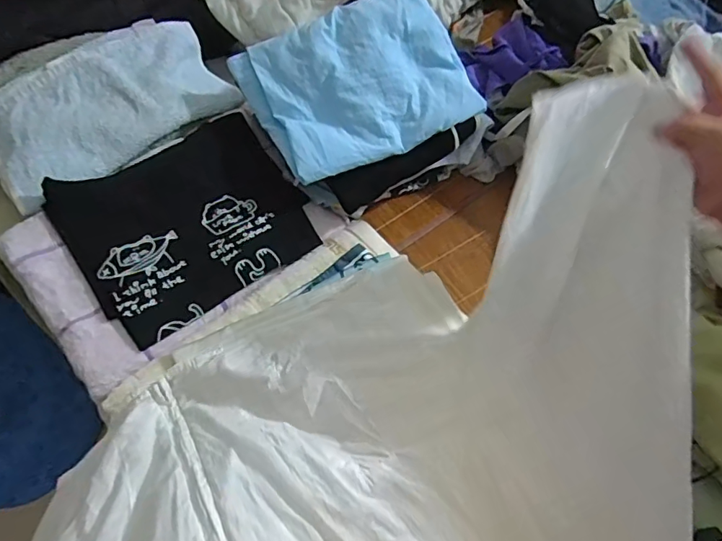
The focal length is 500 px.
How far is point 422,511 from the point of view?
1.331 feet

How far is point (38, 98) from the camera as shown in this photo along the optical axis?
25.68 inches

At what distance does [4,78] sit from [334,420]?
0.623 meters

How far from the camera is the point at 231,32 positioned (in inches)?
29.65

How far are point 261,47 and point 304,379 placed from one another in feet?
1.401

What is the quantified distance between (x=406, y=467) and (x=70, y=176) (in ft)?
1.693

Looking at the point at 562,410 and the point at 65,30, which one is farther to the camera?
the point at 65,30

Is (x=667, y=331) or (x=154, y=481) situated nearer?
(x=667, y=331)

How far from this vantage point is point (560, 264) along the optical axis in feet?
1.337

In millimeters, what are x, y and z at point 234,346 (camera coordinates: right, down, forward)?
(-128, 77, 522)

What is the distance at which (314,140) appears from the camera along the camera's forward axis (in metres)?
0.603

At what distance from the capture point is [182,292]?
570mm

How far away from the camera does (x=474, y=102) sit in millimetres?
614

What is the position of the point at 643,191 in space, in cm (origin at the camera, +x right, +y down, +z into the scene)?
(22.3, -6.3, 38.7)

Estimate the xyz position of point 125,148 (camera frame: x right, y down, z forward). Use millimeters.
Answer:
(-296, -154, 645)

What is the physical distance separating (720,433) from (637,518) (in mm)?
234

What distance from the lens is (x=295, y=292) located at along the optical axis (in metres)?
0.593

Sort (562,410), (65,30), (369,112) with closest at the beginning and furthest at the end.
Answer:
1. (562,410)
2. (369,112)
3. (65,30)

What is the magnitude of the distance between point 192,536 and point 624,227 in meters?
0.411

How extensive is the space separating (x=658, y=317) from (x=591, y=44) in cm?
43.3

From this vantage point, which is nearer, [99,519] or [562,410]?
[562,410]

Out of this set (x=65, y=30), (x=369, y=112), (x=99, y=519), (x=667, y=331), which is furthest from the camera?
(x=65, y=30)

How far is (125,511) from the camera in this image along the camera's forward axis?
0.443 m
